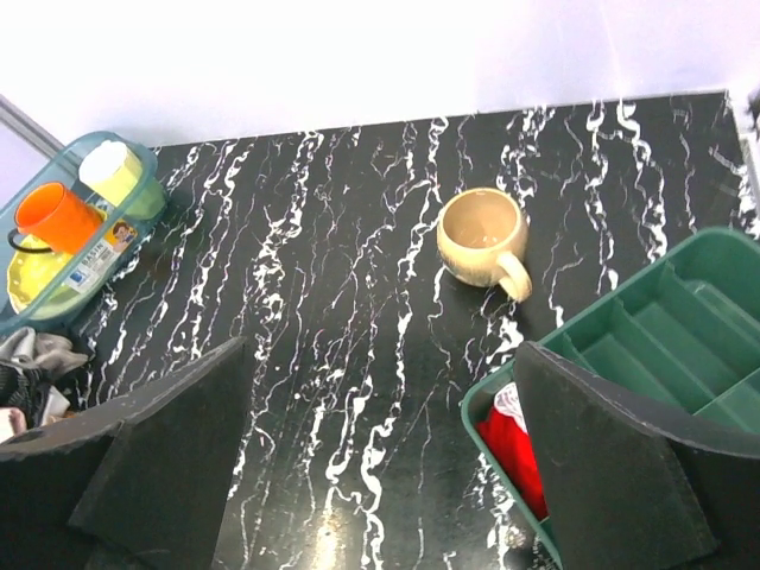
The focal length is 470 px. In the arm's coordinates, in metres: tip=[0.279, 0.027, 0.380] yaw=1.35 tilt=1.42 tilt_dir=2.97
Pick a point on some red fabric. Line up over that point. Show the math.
Red fabric: pixel (507, 442)
Where the gripper would land: (488, 495)
Gap right in the picture: about 0.026 m
Gap up in the picture: about 0.035 m
Picture right, in the arm's axes = (cos(yaw), sin(yaw)) = (cos(1.35), sin(1.35)) = (0.219, 0.976)
Picture up, in the arm's axes = (-sin(yaw), cos(yaw)) = (-0.976, 0.219)
Move = gap right * picture right + gap up * picture up = 0.026 * (0.219, 0.976) + 0.035 * (-0.976, 0.219) = (-0.028, 0.033) m
Goal = tip + move = (0.279, 0.027) + (-0.028, 0.033) = (0.251, 0.060) m
Length of the move = sqrt((-0.028)^2 + 0.033^2) = 0.043 m
Already lined up (within 0.02 m)? 0.043 >= 0.02, so no
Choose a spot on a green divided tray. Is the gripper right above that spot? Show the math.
Green divided tray: pixel (673, 335)
Where the gripper would land: (488, 495)
Gap right in the picture: about 0.197 m
Gap up in the picture: about 0.134 m
Picture right, in the arm's axes = (cos(yaw), sin(yaw)) = (cos(1.35), sin(1.35)) = (0.219, 0.976)
Picture up, in the arm's axes = (-sin(yaw), cos(yaw)) = (-0.976, 0.219)
Move = gap right * picture right + gap up * picture up = 0.197 * (0.219, 0.976) + 0.134 * (-0.976, 0.219) = (-0.088, 0.222) m
Goal = tip + move = (0.279, 0.027) + (-0.088, 0.222) = (0.191, 0.249) m
Length of the move = sqrt((-0.088)^2 + 0.222^2) = 0.239 m
Lined up (within 0.02 m)? 0.239 >= 0.02, so no
